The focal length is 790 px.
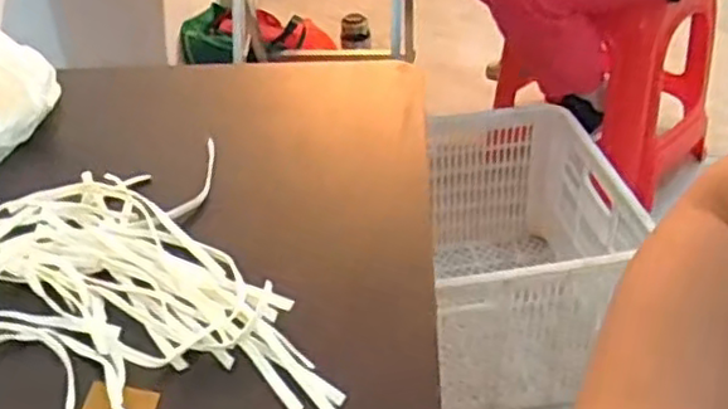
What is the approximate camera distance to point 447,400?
1377 millimetres

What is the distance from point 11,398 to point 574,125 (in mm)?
1265

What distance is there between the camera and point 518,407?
1385 mm

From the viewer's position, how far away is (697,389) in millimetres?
292

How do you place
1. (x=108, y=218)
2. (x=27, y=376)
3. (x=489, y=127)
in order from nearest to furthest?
(x=27, y=376) < (x=108, y=218) < (x=489, y=127)

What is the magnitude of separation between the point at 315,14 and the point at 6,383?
8.050ft

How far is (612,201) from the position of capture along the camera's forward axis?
53.57 inches

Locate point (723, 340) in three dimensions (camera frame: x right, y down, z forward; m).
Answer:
(0.128, 0.048, 0.298)

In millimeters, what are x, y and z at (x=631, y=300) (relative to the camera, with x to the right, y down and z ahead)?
(103, 36, 320)

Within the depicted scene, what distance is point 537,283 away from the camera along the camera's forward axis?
1.207m

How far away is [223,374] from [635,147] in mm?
1440

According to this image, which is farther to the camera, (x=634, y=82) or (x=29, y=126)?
(x=634, y=82)

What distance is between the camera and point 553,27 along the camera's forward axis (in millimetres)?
1507

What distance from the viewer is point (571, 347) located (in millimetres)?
1326

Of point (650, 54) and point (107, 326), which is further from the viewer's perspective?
point (650, 54)

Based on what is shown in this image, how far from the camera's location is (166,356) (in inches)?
18.67

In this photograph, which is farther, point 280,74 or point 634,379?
point 280,74

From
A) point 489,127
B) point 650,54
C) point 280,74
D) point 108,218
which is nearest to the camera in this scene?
point 108,218

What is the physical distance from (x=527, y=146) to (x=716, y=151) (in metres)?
0.762

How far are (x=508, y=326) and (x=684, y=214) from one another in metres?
1.093

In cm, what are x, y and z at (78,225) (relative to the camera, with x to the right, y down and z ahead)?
(-20.8, 1.6, 56.8)

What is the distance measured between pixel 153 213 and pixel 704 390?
0.386 metres

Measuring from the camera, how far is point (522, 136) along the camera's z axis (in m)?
1.550
